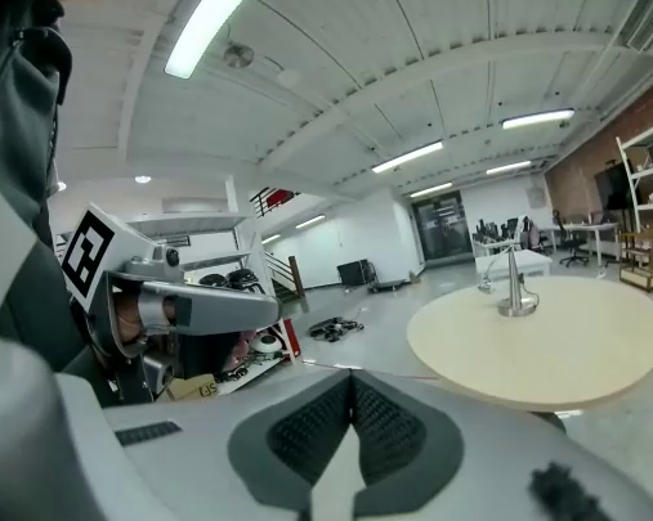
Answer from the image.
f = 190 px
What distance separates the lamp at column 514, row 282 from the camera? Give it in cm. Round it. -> 51 cm
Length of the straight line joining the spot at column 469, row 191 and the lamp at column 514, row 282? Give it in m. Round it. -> 6.16 m
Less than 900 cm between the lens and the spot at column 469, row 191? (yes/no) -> Yes
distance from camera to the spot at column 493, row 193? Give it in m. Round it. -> 4.48 m
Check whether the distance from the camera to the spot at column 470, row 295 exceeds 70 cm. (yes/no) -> Yes
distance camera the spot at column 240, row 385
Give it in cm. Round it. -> 171 cm
